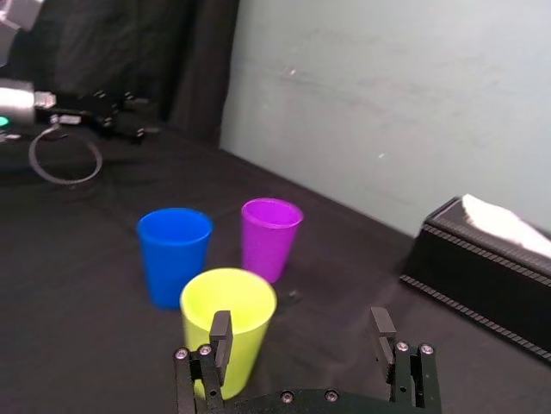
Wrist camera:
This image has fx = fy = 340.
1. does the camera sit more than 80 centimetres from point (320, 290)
Nope
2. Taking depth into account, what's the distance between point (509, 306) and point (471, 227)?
Around 9.1 centimetres
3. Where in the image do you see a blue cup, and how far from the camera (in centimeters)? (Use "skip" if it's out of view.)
(176, 254), 28.5 centimetres
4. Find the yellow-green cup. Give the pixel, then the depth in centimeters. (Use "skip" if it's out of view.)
(245, 301), 26.6 centimetres
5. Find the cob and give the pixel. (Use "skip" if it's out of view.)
skip
